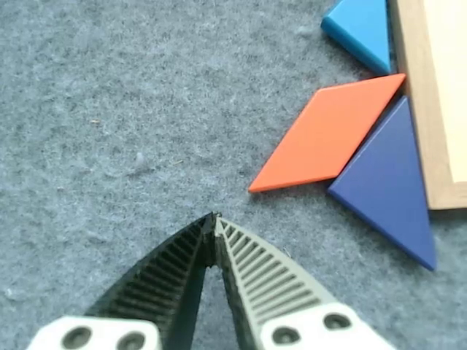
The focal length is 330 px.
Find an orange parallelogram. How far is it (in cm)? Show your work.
Pixel: (328, 131)
Opposite edges: (300, 114), (354, 152)
Apparent size = sqrt((354 - 300)^2 + (152 - 114)^2) = 66 px
Real size ≈ 2.5 cm
Distance from the camera = focal length * real size / apparent size = 330 * 2.5 / 66 = 12.5 cm
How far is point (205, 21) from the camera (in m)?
0.145
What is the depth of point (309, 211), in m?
0.133
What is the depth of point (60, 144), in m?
0.148
